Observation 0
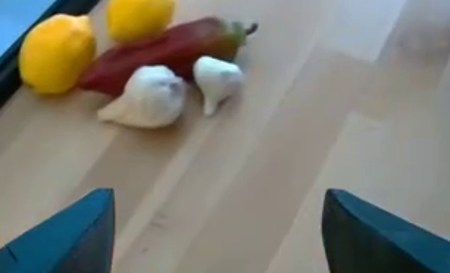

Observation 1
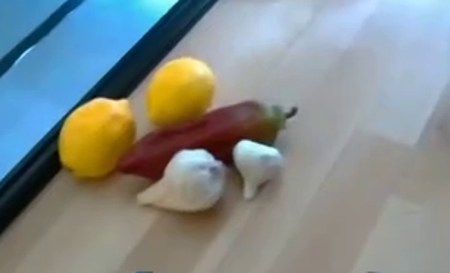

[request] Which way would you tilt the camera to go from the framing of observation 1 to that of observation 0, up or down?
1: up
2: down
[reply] 2: down
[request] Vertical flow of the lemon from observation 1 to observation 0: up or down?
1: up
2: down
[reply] 1: up
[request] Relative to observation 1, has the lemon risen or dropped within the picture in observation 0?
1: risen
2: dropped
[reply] 1: risen
